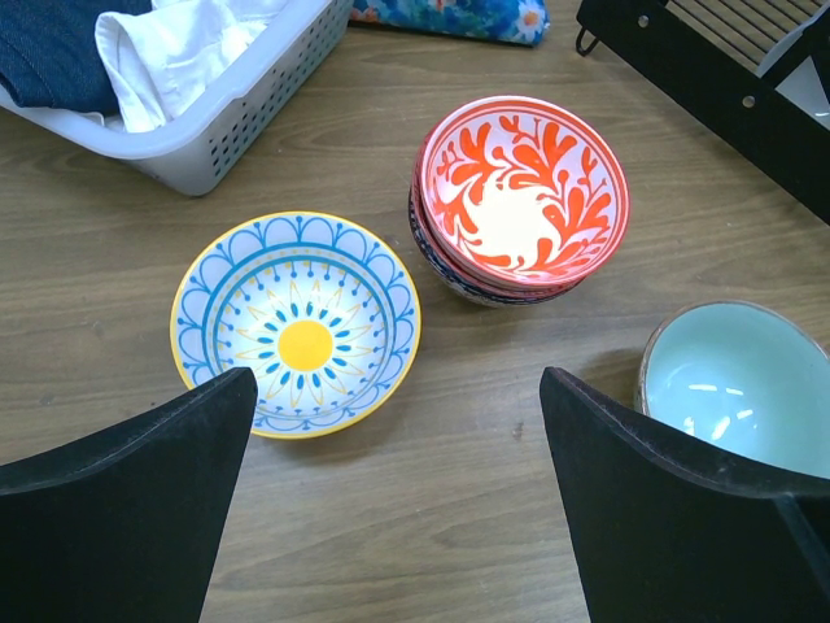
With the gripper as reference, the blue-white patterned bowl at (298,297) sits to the left.
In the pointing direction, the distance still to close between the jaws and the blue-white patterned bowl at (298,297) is 12.2 cm.
